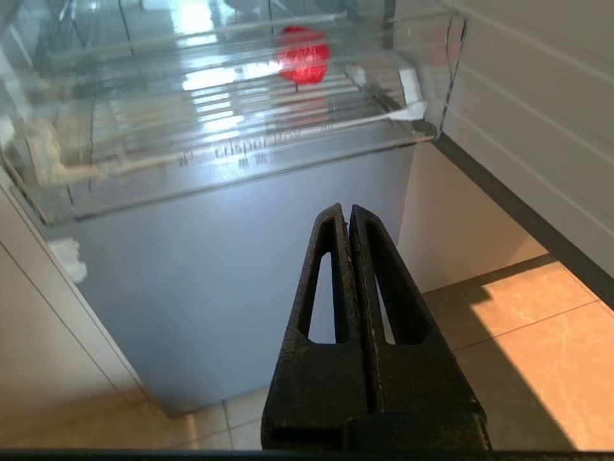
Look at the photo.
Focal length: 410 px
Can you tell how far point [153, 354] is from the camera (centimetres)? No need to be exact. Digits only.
88
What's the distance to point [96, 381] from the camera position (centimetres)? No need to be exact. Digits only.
101
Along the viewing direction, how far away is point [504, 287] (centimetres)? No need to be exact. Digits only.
138
